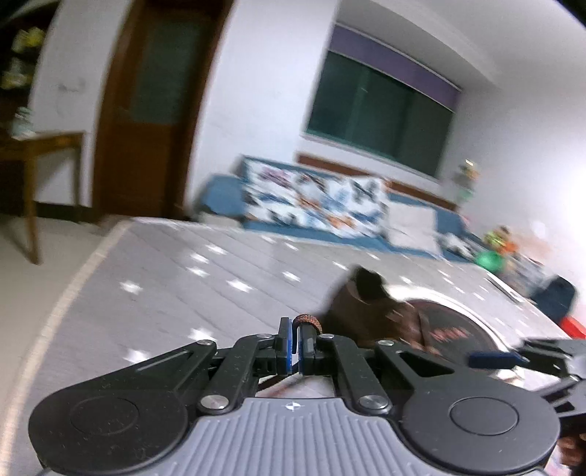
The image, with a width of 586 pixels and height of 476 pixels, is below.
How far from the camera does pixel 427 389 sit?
0.06m

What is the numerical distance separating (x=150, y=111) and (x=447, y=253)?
286.1 centimetres

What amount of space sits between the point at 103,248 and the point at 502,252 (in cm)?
283.9

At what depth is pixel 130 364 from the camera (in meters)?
0.21

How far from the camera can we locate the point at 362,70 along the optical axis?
238.4 centimetres

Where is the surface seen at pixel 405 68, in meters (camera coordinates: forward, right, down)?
(2.414, 1.302, -2.217)

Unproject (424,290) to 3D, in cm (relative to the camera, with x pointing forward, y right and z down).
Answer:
(54.8, 28.6, 7.0)

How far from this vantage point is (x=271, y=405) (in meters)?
0.06

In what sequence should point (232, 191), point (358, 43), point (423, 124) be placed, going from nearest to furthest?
point (232, 191), point (358, 43), point (423, 124)

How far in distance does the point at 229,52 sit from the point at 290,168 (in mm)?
1039

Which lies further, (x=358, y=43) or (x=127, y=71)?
(x=358, y=43)

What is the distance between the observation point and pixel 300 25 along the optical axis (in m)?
1.52

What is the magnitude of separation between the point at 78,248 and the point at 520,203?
378.1cm

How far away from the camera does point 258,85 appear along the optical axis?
1719mm

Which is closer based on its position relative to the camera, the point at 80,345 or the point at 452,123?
the point at 80,345

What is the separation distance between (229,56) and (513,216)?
2895 millimetres

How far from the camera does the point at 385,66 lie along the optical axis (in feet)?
7.81

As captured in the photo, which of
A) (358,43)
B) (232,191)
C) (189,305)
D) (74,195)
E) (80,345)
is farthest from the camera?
(358,43)

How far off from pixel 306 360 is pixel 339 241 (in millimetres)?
1698

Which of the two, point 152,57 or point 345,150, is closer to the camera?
point 152,57

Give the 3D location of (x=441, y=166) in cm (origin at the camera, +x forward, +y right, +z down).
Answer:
(305.1, 193.5, -120.0)

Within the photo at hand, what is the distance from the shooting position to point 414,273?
24.37 inches

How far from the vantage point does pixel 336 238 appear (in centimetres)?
180.6
